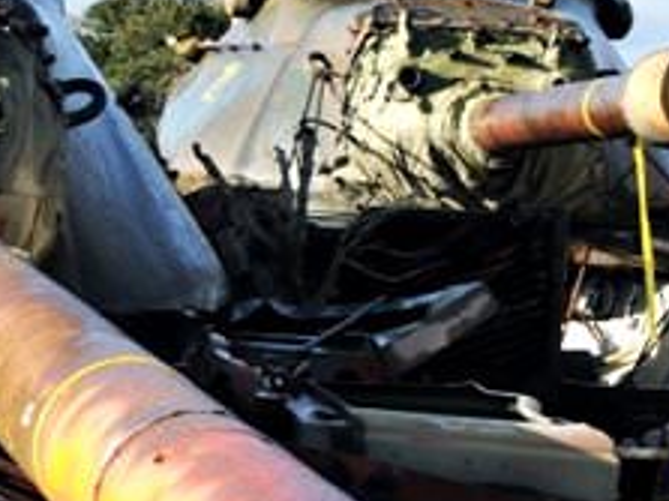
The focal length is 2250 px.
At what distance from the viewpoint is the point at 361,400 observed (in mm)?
5003

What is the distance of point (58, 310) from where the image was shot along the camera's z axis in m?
3.39

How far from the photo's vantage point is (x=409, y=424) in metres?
4.69

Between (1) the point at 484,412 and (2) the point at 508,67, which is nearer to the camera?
(1) the point at 484,412

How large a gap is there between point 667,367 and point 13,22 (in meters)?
6.22

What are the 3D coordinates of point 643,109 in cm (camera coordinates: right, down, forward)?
(85, -39, 633)

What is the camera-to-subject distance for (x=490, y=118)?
379 inches

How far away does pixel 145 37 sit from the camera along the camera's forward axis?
77.1 ft

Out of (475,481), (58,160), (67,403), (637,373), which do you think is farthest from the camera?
(637,373)

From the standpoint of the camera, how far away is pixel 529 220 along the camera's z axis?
30.2 ft

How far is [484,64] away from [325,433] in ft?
23.5

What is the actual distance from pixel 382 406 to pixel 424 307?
159cm

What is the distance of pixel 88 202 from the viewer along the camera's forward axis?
6.34m

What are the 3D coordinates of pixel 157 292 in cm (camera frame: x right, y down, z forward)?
(-49, 12, 626)

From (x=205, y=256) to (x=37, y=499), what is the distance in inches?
90.2

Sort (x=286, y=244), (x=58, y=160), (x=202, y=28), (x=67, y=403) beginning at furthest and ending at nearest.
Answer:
(x=202, y=28) > (x=286, y=244) > (x=58, y=160) > (x=67, y=403)

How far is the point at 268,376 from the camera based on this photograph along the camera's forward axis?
4818 mm

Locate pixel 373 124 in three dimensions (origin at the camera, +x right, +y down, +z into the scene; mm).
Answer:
(196, -640, 11500)

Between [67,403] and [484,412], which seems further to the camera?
[484,412]

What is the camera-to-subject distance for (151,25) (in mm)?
23703

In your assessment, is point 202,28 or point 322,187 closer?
point 322,187

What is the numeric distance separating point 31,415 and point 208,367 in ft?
6.19

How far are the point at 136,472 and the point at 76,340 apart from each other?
534mm
